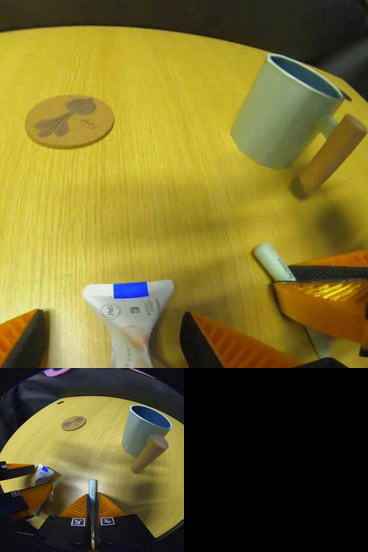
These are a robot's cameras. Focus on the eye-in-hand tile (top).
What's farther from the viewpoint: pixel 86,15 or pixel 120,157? pixel 86,15
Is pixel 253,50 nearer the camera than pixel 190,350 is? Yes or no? no
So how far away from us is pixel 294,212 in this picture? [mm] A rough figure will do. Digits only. 250
